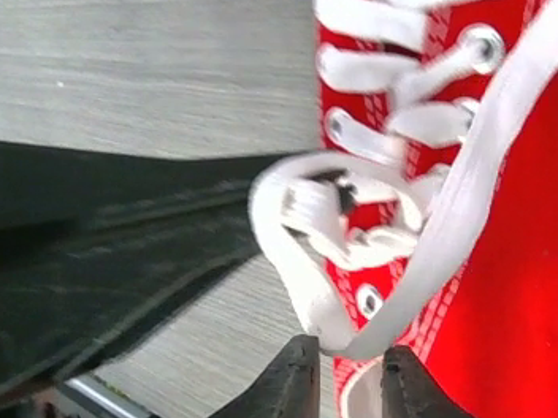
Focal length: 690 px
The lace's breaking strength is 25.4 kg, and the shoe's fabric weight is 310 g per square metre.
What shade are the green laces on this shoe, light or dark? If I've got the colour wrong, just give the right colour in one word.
White
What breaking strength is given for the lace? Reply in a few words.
25.4 kg
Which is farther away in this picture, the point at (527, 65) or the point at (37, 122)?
point at (37, 122)
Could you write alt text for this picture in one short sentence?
Dark robotic grippers handle the white laces of a red shoe.
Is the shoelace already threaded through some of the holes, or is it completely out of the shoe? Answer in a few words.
Threaded through some holes
